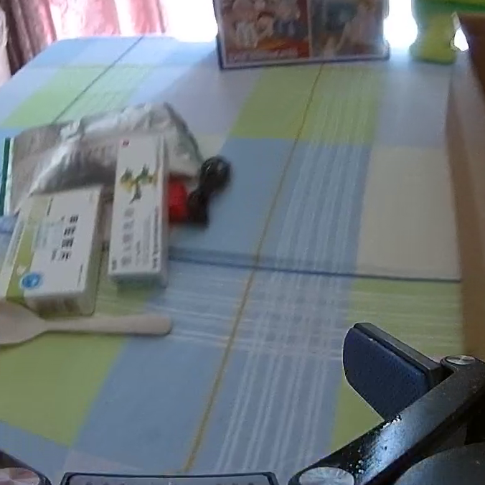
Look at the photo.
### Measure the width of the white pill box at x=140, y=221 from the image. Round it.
That'd be about 0.04 m.

